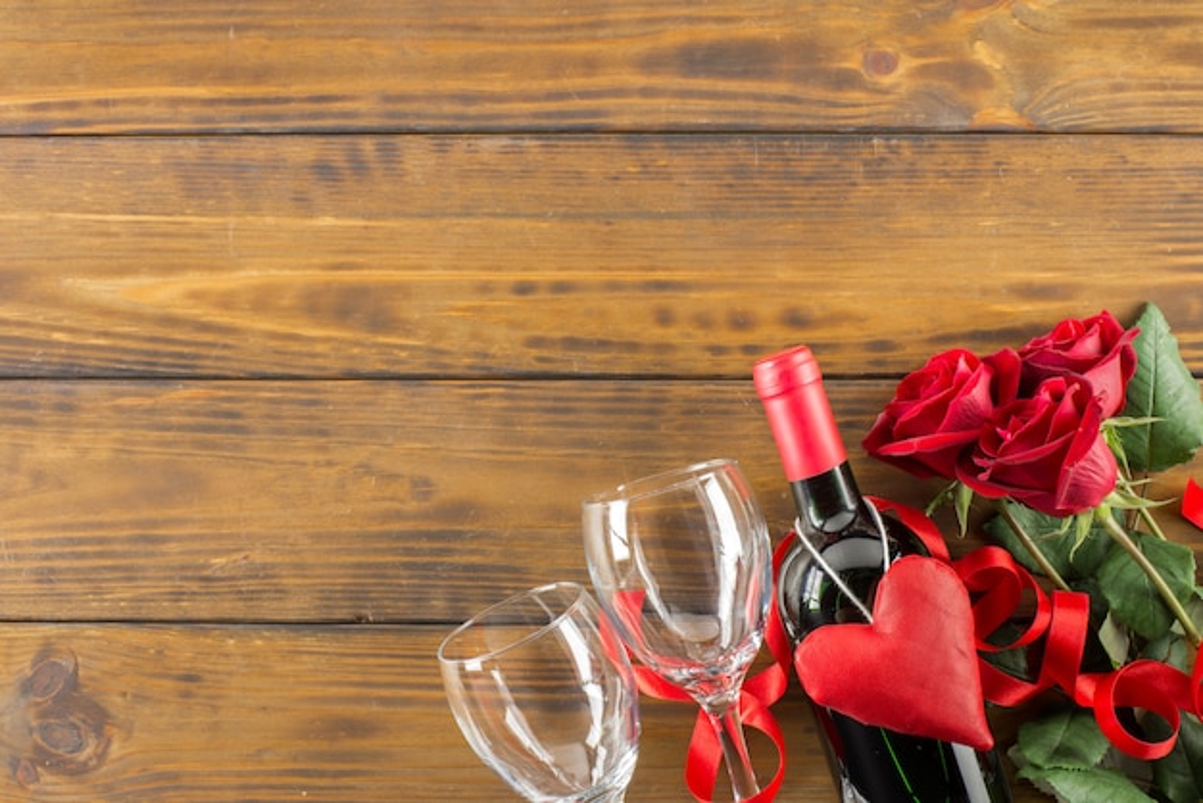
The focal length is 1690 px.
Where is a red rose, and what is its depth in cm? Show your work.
Pixel: (1044, 450)
Opposite edges: (957, 477), (1100, 433)
Size in pixels = √((1100 - 957)² + (477 - 433)²) = 150 px
Actual size ≈ 8.8 cm
Depth = focal length × actual size / size in pixels = 1690 × 8.8 / 150 = 99.1 cm
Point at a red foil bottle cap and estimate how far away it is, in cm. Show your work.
Pixel: (798, 413)
Opposite edges: (781, 352), (819, 473)
Size in pixels = √((819 - 781)² + (473 - 352)²) = 127 px
Actual size ≈ 7.4 cm
Depth = focal length × actual size / size in pixels = 1690 × 7.4 / 127 = 98.5 cm
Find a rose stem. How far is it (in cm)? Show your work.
Pixel: (1150, 573)
Opposite edges: (1100, 508), (1200, 640)
Size in pixels = √((1200 - 1100)² + (640 - 508)²) = 166 px
Actual size ≈ 10.3 cm
Depth = focal length × actual size / size in pixels = 1690 × 10.3 / 166 = 104.9 cm
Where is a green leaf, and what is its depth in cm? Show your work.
Pixel: (1052, 542)
Opposite edges: (986, 523), (1105, 556)
Size in pixels = √((1105 - 986)² + (556 - 523)²) = 123 px
Actual size ≈ 8.1 cm
Depth = focal length × actual size / size in pixels = 1690 × 8.1 / 123 = 111.3 cm
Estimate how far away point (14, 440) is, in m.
1.17
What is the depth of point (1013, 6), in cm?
115.1
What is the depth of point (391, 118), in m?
1.17
